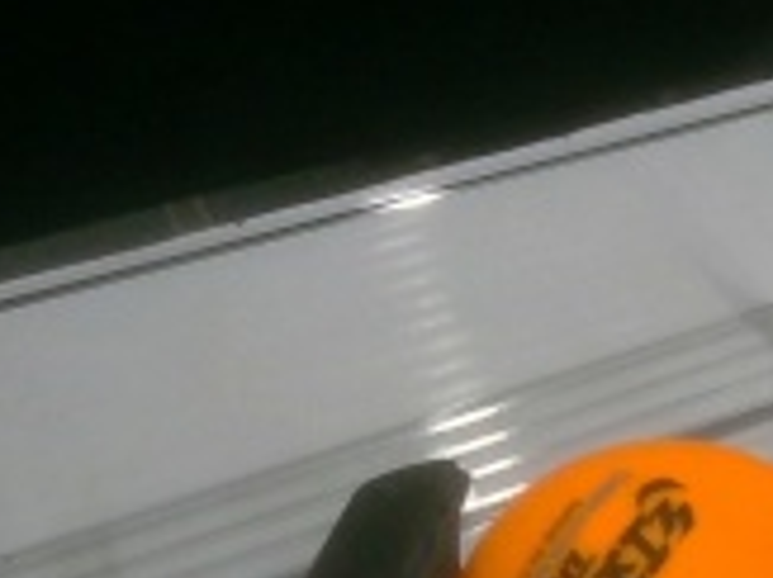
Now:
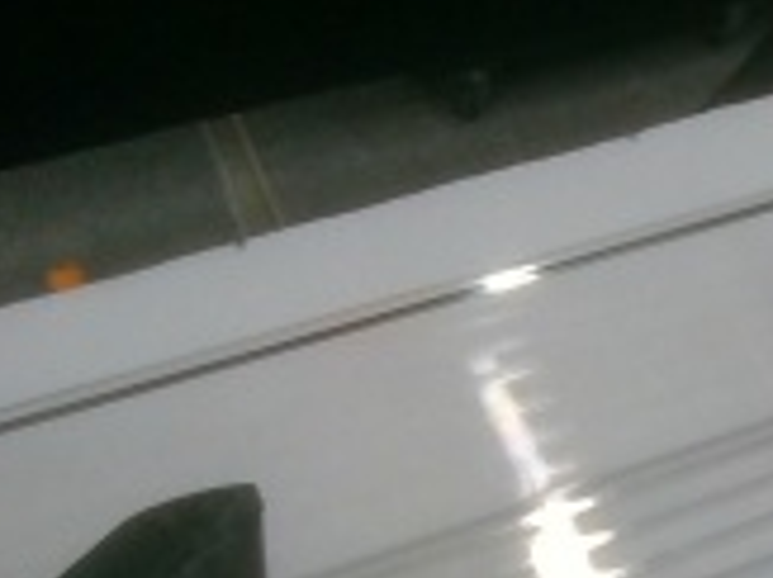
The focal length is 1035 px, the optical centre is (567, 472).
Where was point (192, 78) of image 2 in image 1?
[158, 161]
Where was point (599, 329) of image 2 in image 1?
[539, 236]
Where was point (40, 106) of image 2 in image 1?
[13, 190]
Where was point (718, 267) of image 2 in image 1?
[629, 186]
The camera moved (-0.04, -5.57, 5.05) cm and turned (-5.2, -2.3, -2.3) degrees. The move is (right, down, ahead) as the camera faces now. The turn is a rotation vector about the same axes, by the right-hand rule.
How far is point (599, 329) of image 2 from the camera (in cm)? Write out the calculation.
Match in image 1: (539, 236)
Lens distortion: small
With the camera's turn undone = (539, 236) rotated by (5.2, 2.3, 2.3) degrees = (592, 135)
Shift in y = 135 - 329 = -194 px
Pixels from centre = 135 - 472 = -337 px
Depth = (focal length · move down - pixels from centre · move ahead) / shift = (1035 · (-5.57) - (-337) · 5.05) / (-194) = (-5764.95 - (-1701.85)) / (-194) = -4063.1 / (-194) = 20.9 cm
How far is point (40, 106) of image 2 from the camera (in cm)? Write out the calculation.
Match in image 1: (13, 190)
Lens distortion: small
With the camera's turn undone = (13, 190) rotated by (5.2, 2.3, 2.3) degrees = (63, 72)
Shift in y = 72 - 106 = -34 px
Pixels from centre = 72 - 472 = -400 px
Depth = (focal length · move down - pixels from centre · move ahead) / shift = (1035 · (-5.57) - (-400) · 5.05) / (-34) = (-5764.95 - (-2020)) / (-34) = -3744.95 / (-34) = 110.1 cm
